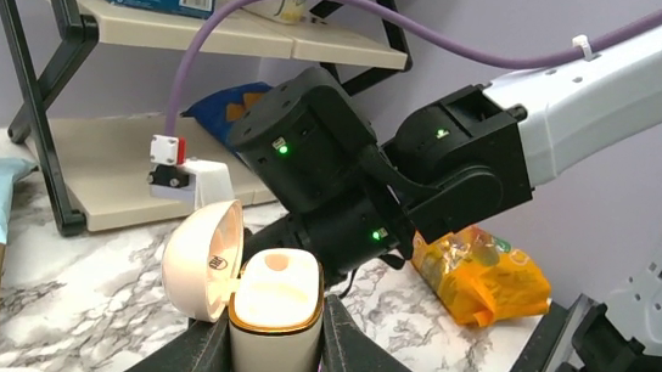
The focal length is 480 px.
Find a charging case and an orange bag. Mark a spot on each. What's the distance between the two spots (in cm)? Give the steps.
Charging case: at (271, 297), depth ≈ 11.7 cm
Orange bag: at (486, 281), depth ≈ 59.0 cm
Offset across the image ≈ 23.9 cm
Depth offset = 59.0 - 11.7 = 47.3 cm
Straight-line distance = √(offset across the image² + depth offset²) = √(23.9² + 47.3²) = 53.0 cm
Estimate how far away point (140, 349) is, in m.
0.432
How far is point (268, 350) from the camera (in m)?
0.107
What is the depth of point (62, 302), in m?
0.448
